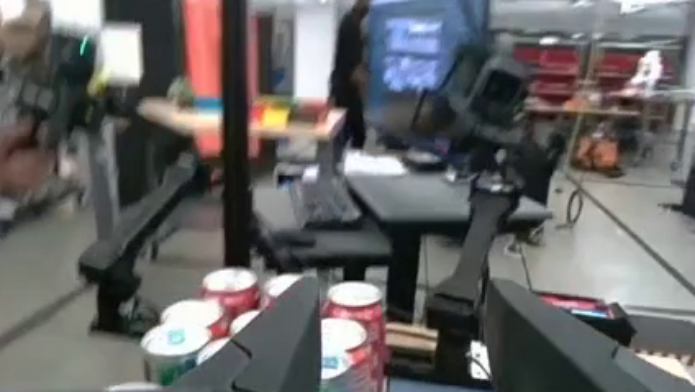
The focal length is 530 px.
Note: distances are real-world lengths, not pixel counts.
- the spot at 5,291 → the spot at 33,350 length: 0.71 m
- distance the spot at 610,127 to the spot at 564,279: 2.54 m
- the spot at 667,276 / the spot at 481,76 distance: 3.31 m
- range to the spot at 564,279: 3.17 m
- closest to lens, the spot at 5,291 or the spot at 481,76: the spot at 481,76
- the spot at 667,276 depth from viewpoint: 3.28 m
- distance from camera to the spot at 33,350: 2.29 m
